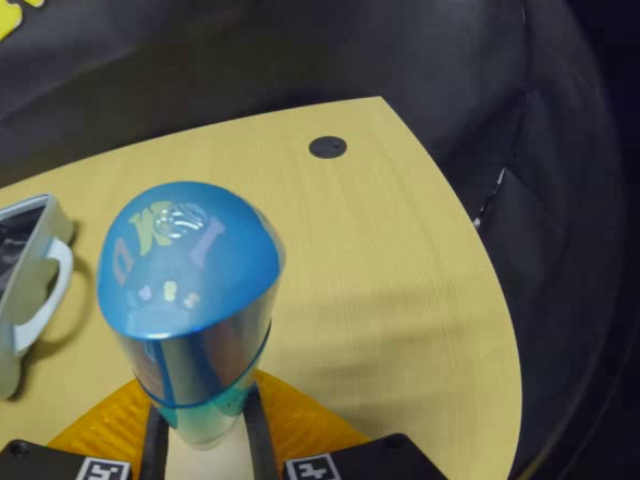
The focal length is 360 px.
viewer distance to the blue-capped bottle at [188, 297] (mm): 60
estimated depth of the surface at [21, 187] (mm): 588
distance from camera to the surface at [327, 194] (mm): 467
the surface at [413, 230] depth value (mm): 414
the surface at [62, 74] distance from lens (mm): 482
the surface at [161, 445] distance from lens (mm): 86
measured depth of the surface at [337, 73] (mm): 610
